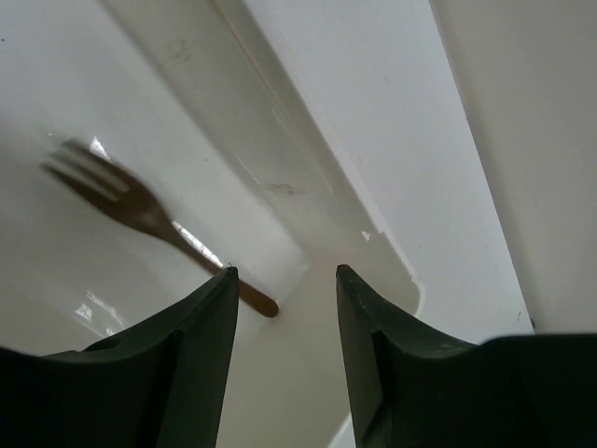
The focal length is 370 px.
Question: Checking: how far is the copper fork at x=140, y=210 from my camera right now? Report lengths in cm. A rough figure will do.
Answer: about 19 centimeters

Question: Checking: how far is the spot at x=415, y=320 from my camera right now? Report lengths in cm. A rough figure will do.
Answer: about 9 centimeters

Question: Checking: how far is the spot at x=317, y=189 from my camera right now? Report lengths in cm. A rough figure will do.
Answer: about 18 centimeters

Question: Checking: how far is the spot at x=564, y=31 from my camera right now? Report lengths in cm. A rough figure will do.
Answer: about 27 centimeters

Question: Checking: how far is the spot at x=381, y=199 from my camera right now? Report lengths in cm. A rough figure will do.
Answer: about 31 centimeters

Question: Checking: how far is the spot at x=6, y=327 from my camera right now? Report lengths in cm. A rough figure will do.
Answer: about 17 centimeters

Question: Depth estimate for the spot at x=527, y=57, please. Report lengths in cm. A rough figure will do.
Answer: about 30 centimeters

